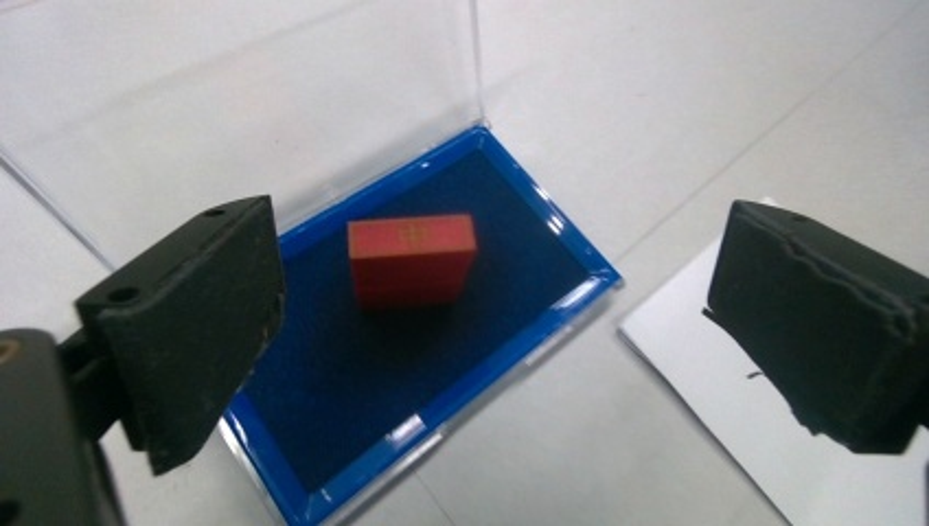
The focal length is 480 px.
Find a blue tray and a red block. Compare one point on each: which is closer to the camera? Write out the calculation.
Blue tray: at (366, 378), depth ≈ 14.8 cm
Red block: at (410, 253), depth ≈ 12.3 cm
Comparison: 12.3 < 14.8
Closer to the camera: red block
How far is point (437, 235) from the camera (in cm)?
12.5
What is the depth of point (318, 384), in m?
0.146
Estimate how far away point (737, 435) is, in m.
0.171
